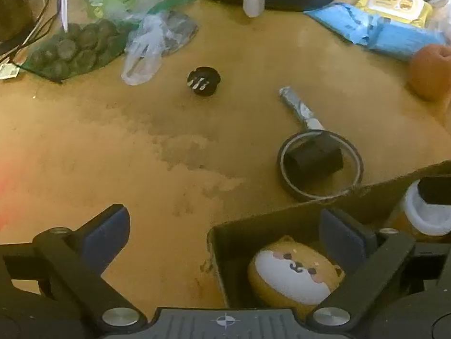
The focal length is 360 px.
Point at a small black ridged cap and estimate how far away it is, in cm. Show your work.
Location: (203, 83)
Edge pixels: (188, 73), (217, 87)
Apparent size = sqrt((217 - 188)^2 + (87 - 73)^2) = 32 px
True size: about 4.0 cm
Distance = focal length * true size / apparent size = 360 * 4.0 / 32 = 45.0 cm
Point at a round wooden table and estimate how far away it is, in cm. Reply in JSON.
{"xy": [61, 145], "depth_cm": 39.5}
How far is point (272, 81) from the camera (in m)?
0.462
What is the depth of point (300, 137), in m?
0.375
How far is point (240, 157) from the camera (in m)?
0.379
